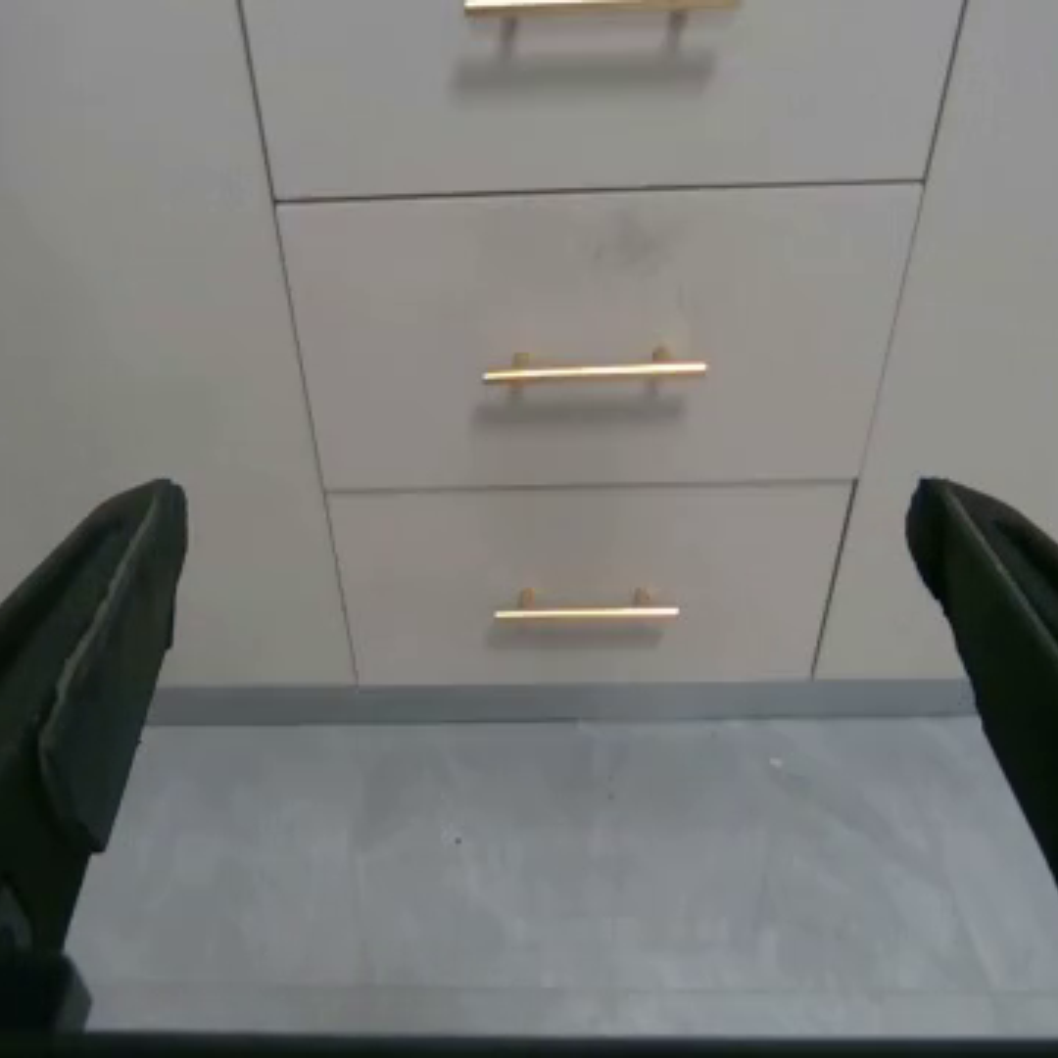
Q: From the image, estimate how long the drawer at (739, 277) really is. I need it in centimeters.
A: 39.2 centimeters
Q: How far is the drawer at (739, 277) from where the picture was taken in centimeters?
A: 61.8 centimeters
